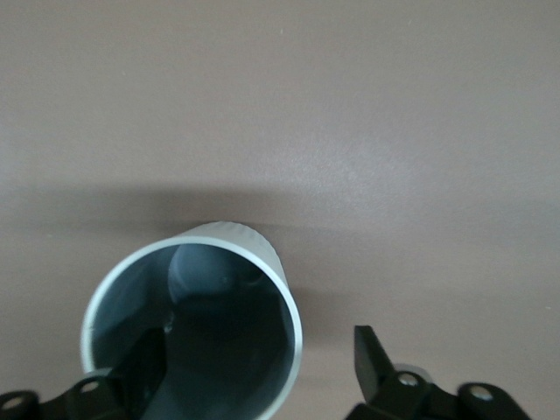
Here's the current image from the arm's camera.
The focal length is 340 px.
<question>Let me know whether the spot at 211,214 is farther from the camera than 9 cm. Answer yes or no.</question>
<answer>yes</answer>
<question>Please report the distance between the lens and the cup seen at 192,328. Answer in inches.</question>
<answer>~7.9 in</answer>
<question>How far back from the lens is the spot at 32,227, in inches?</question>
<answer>~8.1 in</answer>
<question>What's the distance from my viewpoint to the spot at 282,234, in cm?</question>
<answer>~21.2 cm</answer>
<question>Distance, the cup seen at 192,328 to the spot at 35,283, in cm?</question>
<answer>~10.3 cm</answer>
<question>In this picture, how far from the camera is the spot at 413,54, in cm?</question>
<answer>~20.8 cm</answer>
